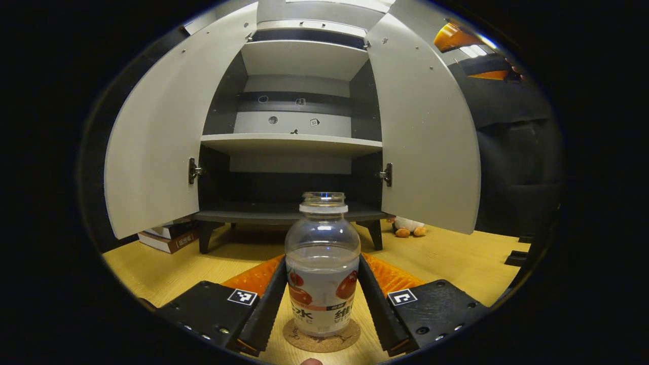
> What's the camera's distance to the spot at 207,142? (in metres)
0.291 m.
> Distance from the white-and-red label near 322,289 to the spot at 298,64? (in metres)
Roughly 0.749 m in a straight line.
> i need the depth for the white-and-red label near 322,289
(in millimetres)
Around 94 mm.
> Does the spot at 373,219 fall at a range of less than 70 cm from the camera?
Yes
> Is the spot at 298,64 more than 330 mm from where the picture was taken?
Yes
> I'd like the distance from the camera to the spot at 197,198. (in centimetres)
The depth is 29.1 cm.
